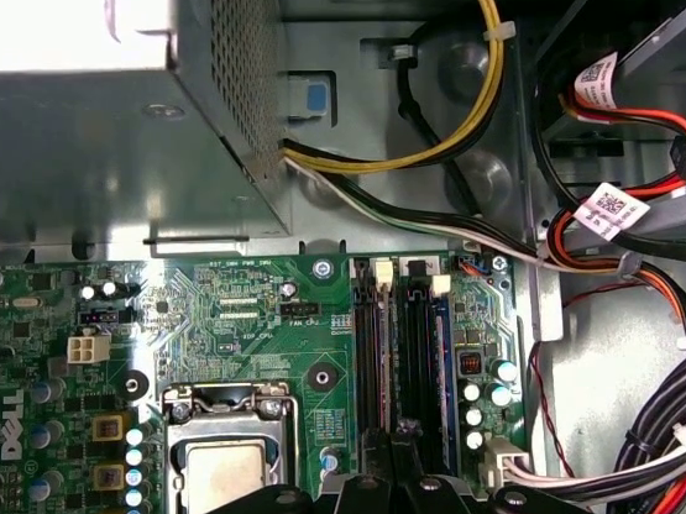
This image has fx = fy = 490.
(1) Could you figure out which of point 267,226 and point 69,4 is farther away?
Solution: point 267,226
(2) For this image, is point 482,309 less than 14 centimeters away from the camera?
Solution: no
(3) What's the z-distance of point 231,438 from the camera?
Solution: 19.0 centimeters
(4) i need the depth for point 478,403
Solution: 18.8 centimeters
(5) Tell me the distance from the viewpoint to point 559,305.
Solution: 20.7 centimeters
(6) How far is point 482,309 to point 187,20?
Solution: 16.4 centimeters
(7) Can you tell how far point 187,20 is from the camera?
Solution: 6.8 centimeters
